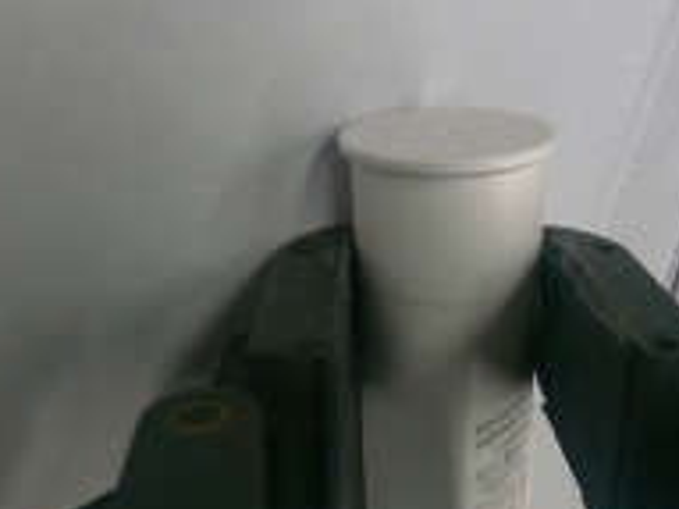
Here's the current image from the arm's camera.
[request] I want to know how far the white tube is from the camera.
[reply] around 0.085 meters
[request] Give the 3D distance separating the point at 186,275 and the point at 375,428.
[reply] around 0.029 meters
